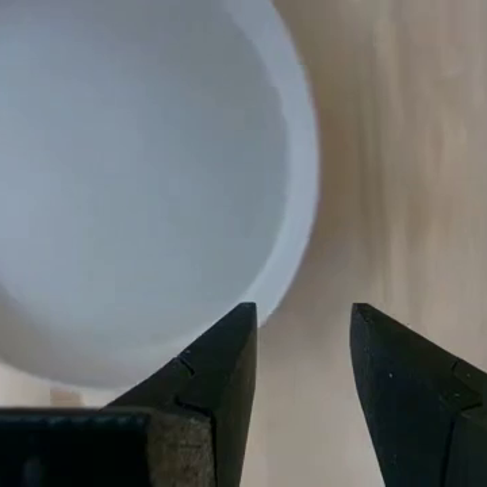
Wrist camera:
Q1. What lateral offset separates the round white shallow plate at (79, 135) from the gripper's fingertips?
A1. Left by 3.5 in

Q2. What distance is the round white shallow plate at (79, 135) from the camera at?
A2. 7.0 in

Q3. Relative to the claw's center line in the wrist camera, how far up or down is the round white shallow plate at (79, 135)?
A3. Up by 1.5 in

